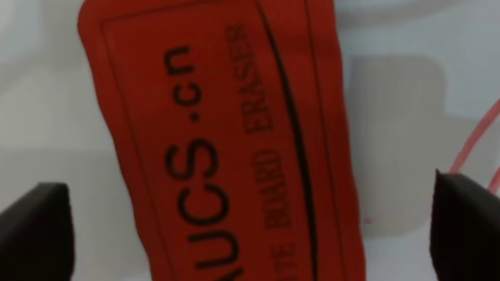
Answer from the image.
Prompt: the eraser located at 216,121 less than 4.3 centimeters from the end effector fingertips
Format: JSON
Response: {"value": true}

